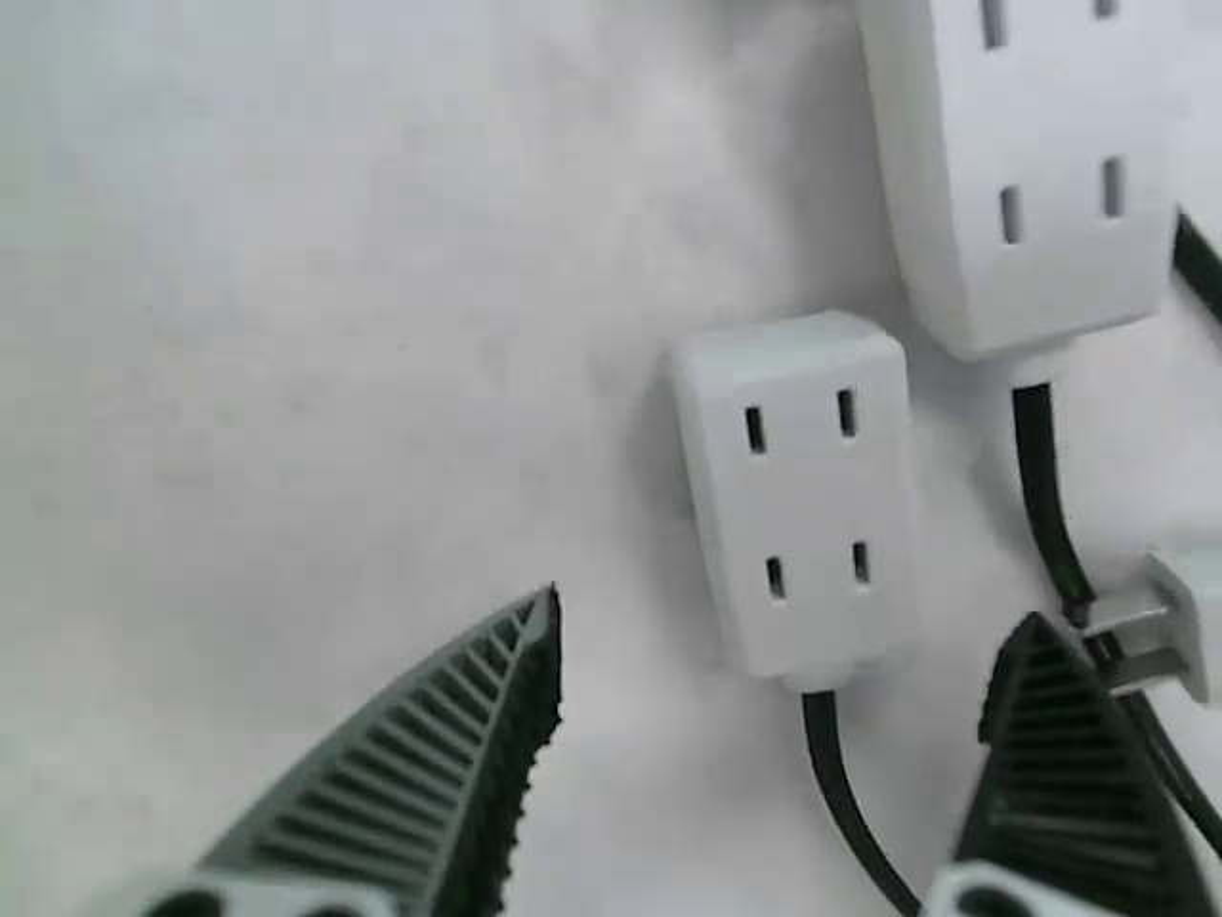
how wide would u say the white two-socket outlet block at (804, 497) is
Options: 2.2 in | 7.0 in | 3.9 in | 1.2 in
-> 1.2 in
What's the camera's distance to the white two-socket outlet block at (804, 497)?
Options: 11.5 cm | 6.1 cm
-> 11.5 cm
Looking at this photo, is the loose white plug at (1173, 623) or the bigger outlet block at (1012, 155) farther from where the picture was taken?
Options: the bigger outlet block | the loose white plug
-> the loose white plug
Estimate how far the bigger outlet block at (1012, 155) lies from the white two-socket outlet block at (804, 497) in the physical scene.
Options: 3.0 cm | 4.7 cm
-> 4.7 cm
